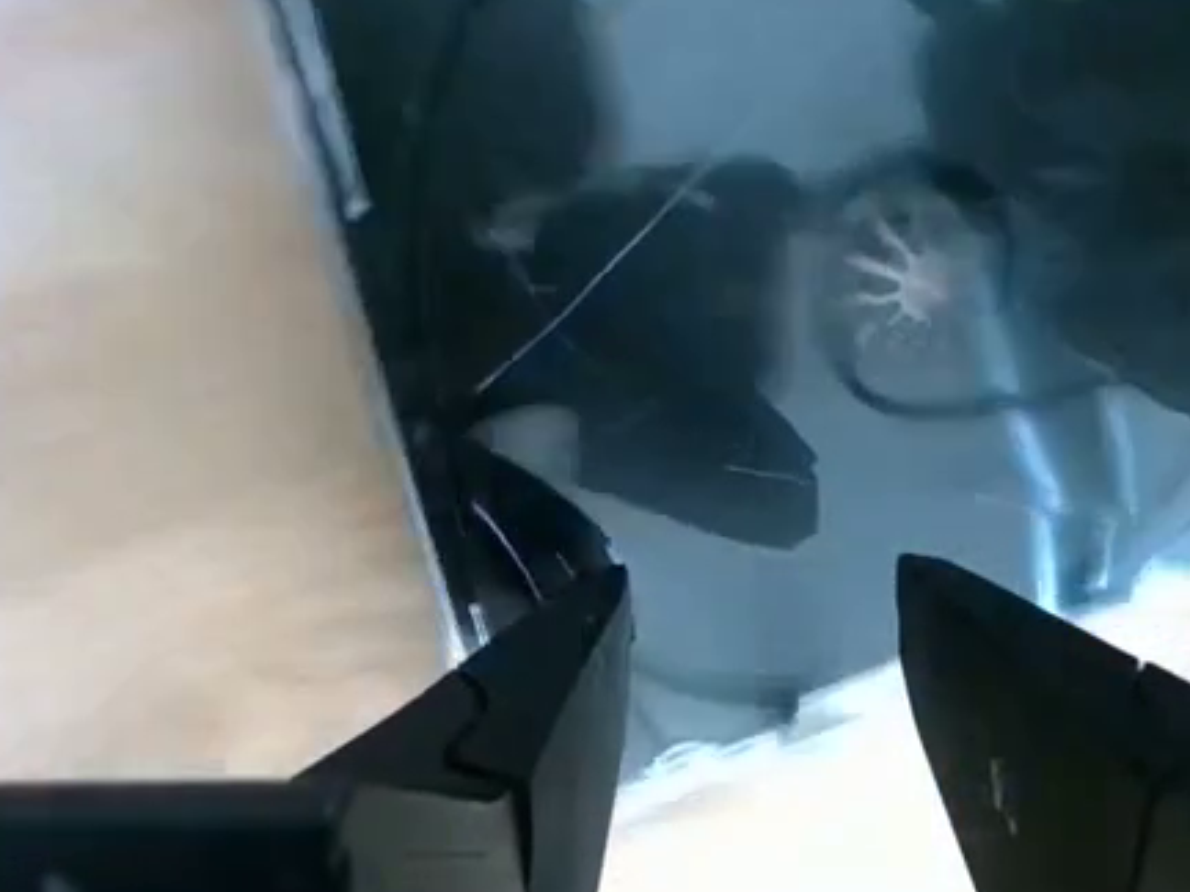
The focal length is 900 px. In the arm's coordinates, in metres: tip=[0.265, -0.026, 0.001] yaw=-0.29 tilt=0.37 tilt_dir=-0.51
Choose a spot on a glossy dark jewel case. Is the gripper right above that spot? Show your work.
Glossy dark jewel case: pixel (866, 213)
Where the gripper would land: (733, 551)
Error right in the picture ≈ 0.017 m
Error up in the picture ≈ 0.042 m
Picture right, in the arm's axes = (cos(yaw), sin(yaw)) = (cos(-0.29), sin(-0.29)) = (0.958, -0.286)
Picture up, in the arm's axes = (-sin(yaw), cos(yaw)) = (0.286, 0.958)
Move = error right × picture right + error up × picture up = 0.017 × (0.958, -0.286) + 0.042 × (0.286, 0.958) = (0.028, 0.035) m
Goal = tip + move = (0.265, -0.026) + (0.028, 0.035) = (0.293, 0.009) m
Distance to move = √(0.028² + 0.035²) = 0.045 m
Lined up (within 0.02 m)? 0.045 ≥ 0.02, so no
